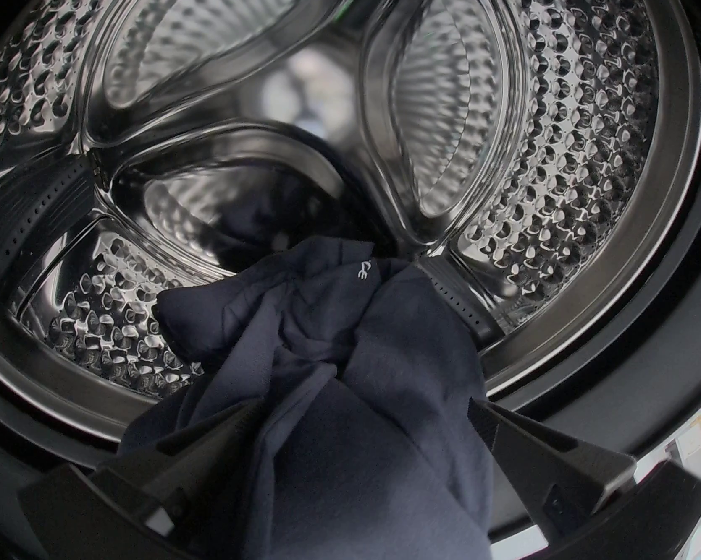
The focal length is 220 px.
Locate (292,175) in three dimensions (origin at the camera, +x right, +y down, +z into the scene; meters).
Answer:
(-0.059, -0.108, 0.210)

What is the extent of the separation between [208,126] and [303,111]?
0.085 metres

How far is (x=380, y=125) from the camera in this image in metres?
0.179

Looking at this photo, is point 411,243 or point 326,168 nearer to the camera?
point 326,168

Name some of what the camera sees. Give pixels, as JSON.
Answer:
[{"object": "navy garment", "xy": [364, 459]}, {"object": "steel drum", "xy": [547, 140]}]

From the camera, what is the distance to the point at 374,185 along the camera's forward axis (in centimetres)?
22.8

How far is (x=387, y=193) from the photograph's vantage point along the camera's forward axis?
23.9 centimetres

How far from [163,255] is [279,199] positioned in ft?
0.538

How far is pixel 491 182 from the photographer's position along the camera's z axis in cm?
25.0

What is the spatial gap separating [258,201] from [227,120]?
90mm

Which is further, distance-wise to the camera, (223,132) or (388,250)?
(388,250)

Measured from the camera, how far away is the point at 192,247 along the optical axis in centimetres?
24.9

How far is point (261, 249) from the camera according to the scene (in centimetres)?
27.8

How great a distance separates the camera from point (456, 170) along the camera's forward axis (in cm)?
26.4

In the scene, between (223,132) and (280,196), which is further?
(280,196)

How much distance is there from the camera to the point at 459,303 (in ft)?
0.689

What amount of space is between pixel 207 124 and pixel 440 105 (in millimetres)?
236

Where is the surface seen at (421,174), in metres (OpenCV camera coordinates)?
(0.085, -0.131, 0.246)
